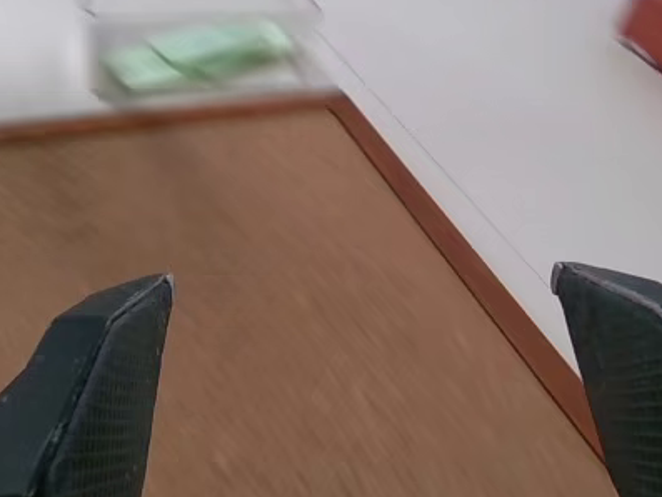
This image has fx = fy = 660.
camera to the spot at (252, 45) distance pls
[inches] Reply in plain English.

From the lens, the spot at (252, 45) is about 17.6 inches away.

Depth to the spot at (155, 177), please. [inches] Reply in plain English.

From the lens, the spot at (155, 177) is about 13.2 inches away.

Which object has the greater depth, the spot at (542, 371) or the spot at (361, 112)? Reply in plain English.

As for the spot at (542, 371) and the spot at (361, 112), the farther away is the spot at (361, 112).

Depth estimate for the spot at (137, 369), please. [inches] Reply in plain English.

The camera is separated from the spot at (137, 369) by 3.3 inches.

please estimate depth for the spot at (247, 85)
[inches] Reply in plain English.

The spot at (247, 85) appears at a camera distance of 16.6 inches.

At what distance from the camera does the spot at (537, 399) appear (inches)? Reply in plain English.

The scene depth at the spot at (537, 399) is 11.0 inches.

